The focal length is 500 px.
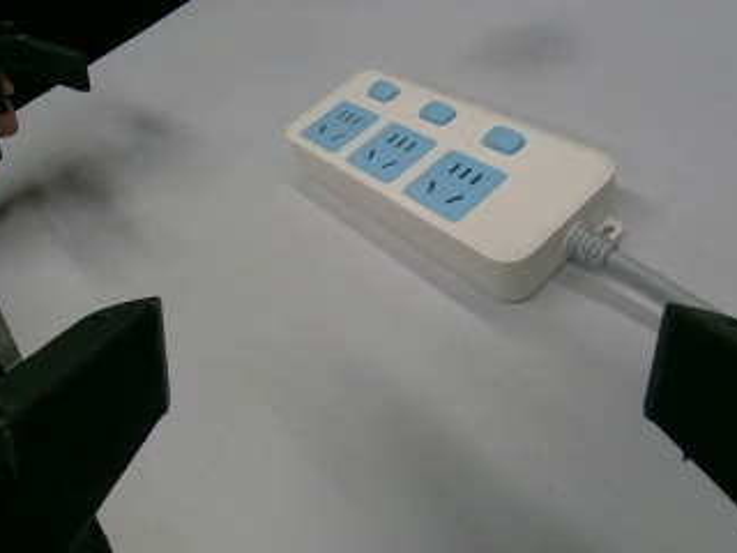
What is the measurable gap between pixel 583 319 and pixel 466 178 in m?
0.076

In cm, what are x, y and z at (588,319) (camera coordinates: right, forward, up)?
(8.6, 19.8, -1.7)

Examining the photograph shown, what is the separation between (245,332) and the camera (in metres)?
0.243

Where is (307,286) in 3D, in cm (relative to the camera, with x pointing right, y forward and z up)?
(-3.0, 24.9, -0.5)

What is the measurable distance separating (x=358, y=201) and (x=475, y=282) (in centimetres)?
7.9

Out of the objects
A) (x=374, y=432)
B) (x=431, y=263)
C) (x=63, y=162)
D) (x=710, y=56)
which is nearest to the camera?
(x=374, y=432)

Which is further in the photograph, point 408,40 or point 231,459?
point 408,40

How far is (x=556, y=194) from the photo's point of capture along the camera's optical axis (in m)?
0.203

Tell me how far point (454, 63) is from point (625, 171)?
0.144 meters

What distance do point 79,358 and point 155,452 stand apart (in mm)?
170

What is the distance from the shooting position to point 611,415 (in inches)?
6.88

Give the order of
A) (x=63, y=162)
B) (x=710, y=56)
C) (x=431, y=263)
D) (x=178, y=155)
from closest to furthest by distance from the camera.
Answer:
(x=431, y=263) → (x=710, y=56) → (x=178, y=155) → (x=63, y=162)

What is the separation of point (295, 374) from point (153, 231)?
0.157m

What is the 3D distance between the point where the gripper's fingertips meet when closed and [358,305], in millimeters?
122

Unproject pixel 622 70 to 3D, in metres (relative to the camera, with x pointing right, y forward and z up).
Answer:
(0.141, 0.279, 0.114)

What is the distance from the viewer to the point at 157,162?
0.363 meters

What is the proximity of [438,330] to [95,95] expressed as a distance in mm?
435

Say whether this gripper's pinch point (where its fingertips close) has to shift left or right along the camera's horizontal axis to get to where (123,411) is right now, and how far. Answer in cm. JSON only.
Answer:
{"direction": "left", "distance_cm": 4.4}

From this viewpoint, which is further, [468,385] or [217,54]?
[217,54]

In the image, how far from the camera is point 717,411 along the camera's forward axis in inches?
3.07

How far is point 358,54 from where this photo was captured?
372 mm

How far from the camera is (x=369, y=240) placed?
25.6cm

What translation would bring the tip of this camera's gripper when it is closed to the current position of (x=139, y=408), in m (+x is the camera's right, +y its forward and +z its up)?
(-0.044, -0.029, -0.016)

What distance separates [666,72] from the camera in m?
0.269

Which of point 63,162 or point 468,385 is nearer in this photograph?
point 468,385

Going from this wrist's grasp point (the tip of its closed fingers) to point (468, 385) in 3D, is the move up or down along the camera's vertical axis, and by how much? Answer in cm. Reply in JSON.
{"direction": "down", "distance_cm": 3.6}

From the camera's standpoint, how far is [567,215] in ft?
0.641
